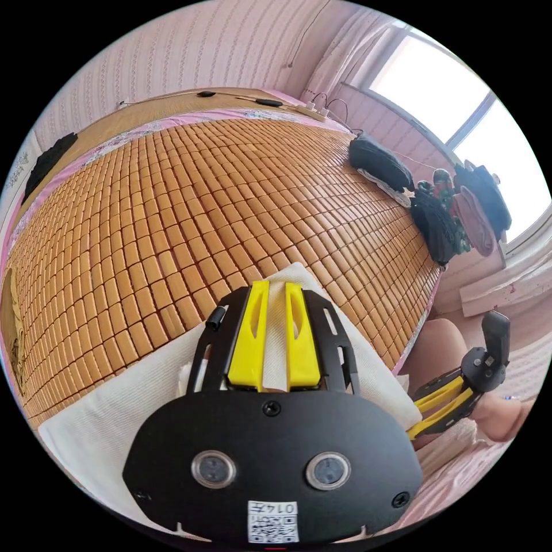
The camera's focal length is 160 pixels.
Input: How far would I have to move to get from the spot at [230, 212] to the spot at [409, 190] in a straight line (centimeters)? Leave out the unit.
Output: 59.0
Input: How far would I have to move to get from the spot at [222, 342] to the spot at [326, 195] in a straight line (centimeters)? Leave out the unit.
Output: 34.5
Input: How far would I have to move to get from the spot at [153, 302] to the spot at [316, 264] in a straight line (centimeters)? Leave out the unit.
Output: 22.3
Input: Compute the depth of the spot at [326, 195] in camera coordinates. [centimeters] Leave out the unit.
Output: 31.0
